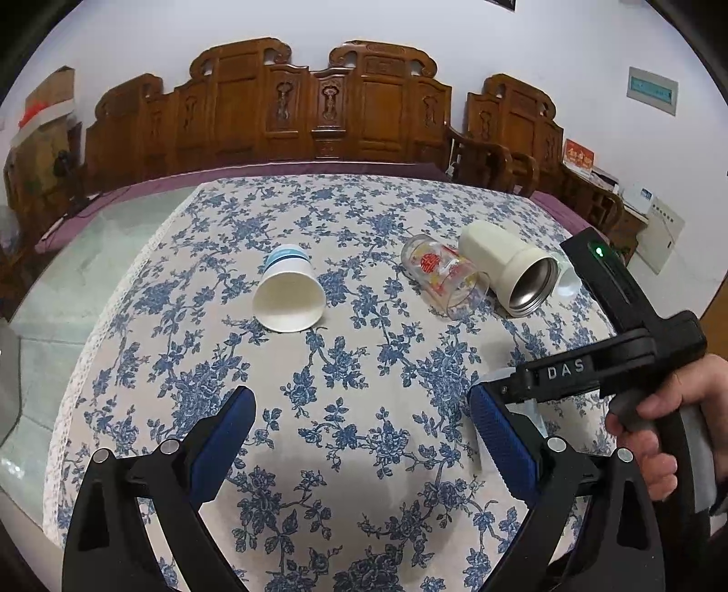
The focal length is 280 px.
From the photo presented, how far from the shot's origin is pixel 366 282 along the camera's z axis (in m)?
0.349

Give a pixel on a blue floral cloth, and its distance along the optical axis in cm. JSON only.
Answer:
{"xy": [364, 364], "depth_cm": 25.9}

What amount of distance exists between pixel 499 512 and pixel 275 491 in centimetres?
17.6

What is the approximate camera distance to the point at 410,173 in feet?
3.630

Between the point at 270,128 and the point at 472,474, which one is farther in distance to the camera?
the point at 270,128

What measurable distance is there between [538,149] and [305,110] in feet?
4.308

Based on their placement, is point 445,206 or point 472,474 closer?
point 472,474

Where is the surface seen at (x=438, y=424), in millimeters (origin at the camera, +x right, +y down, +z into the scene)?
(64, 98, 221)

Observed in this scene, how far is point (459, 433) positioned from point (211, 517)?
21.3cm

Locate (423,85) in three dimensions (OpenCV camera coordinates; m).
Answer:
(0.293, -1.102, 1.029)

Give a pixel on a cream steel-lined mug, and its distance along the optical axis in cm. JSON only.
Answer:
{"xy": [510, 269], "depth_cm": 29.1}

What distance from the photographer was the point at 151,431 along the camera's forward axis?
0.576 feet

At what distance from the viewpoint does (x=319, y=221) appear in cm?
45.5

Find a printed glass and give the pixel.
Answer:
(444, 276)

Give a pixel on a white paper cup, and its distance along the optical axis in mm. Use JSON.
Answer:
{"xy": [289, 292], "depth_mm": 257}

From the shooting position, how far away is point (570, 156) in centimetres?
122.7

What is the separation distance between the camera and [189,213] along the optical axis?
0.466m

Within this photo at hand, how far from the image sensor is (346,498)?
0.556 feet

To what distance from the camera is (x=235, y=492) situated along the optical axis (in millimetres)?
160

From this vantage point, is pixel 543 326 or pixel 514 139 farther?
pixel 514 139

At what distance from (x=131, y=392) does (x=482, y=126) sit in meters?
1.671
